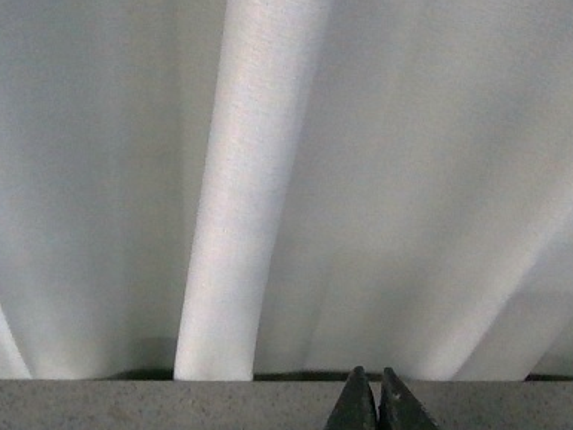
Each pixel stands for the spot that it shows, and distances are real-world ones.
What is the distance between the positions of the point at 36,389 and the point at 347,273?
0.222 m

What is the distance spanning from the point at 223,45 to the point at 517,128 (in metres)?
0.179

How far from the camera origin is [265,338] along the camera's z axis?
0.426 metres

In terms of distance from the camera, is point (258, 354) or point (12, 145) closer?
point (12, 145)

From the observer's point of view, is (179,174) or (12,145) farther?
(179,174)

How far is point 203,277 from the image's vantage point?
1.092 feet

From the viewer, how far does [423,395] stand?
443mm

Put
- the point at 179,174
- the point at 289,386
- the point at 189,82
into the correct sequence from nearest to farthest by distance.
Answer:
1. the point at 189,82
2. the point at 179,174
3. the point at 289,386

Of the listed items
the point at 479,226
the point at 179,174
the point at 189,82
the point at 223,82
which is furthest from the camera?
the point at 479,226

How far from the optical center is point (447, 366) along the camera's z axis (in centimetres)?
44.7

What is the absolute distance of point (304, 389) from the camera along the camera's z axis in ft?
1.412

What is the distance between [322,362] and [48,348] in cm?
20.2

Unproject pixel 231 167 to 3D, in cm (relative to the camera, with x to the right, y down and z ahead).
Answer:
(-2.5, -2.1, 27.3)

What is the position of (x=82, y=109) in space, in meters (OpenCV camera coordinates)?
(-0.094, -0.049, 0.283)

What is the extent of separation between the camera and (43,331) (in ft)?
1.172

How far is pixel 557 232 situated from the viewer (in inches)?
13.58

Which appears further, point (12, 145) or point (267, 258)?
point (267, 258)

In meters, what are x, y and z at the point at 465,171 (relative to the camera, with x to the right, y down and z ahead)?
(0.107, -0.025, 0.353)

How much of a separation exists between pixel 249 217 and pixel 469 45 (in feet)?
0.454

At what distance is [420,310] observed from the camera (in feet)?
1.427

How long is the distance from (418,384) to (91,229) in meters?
0.272

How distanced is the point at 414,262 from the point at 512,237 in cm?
6.7

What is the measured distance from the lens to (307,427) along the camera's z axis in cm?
40.4
